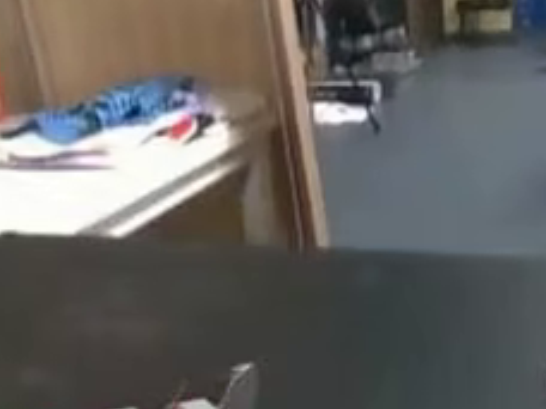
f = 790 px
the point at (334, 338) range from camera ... 20.3 inches.
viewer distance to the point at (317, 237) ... 46.3 inches.
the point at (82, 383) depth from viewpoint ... 20.1 inches.
